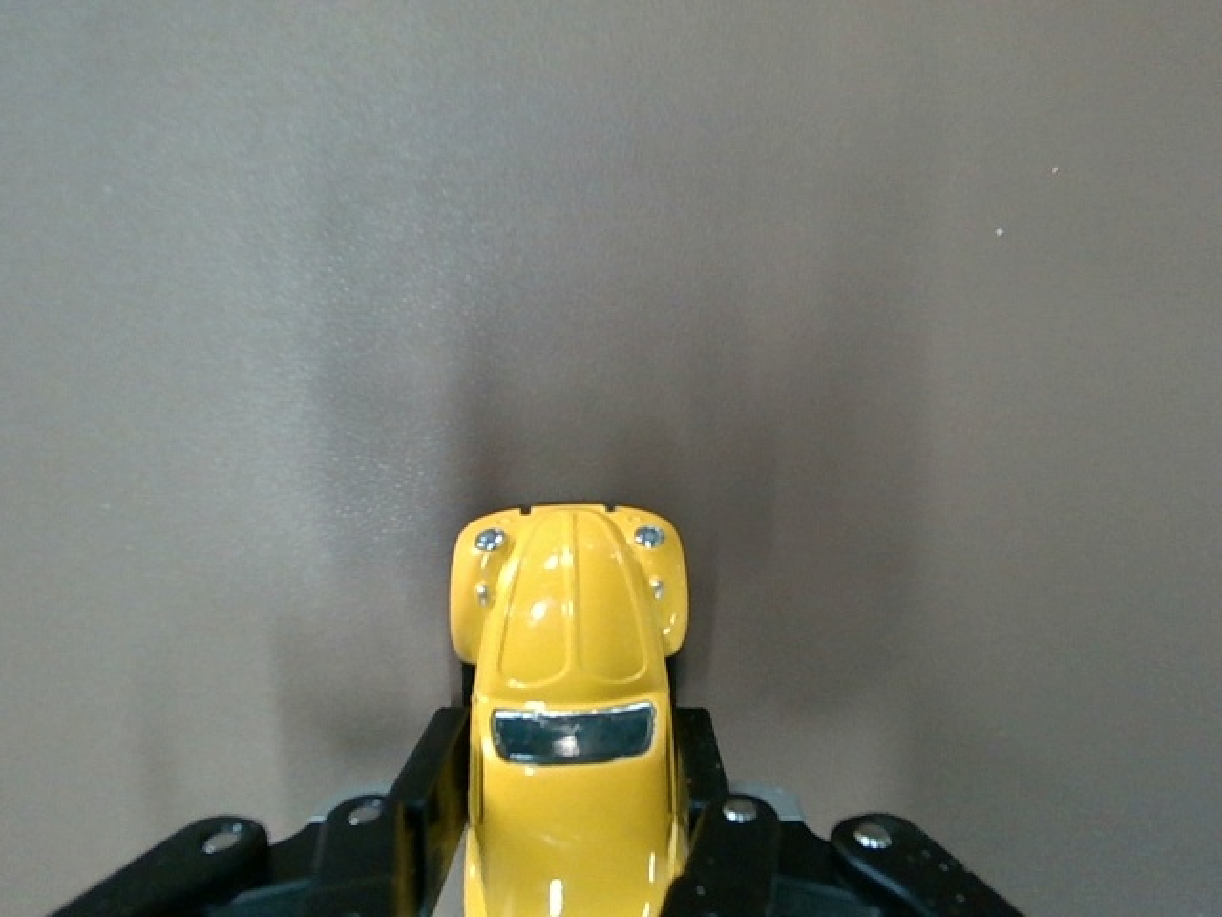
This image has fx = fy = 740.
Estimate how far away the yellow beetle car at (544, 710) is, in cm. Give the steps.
True size ≈ 3.5 cm
Endpoints: (472, 710), (671, 710)
Apparent size = 671 − 472 = 199 px
Distance from the camera = focal length × true size / apparent size = 740 × 3.5 / 199 = 13.0 cm
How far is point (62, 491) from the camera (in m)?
0.15
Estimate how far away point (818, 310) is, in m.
0.16
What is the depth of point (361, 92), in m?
0.15
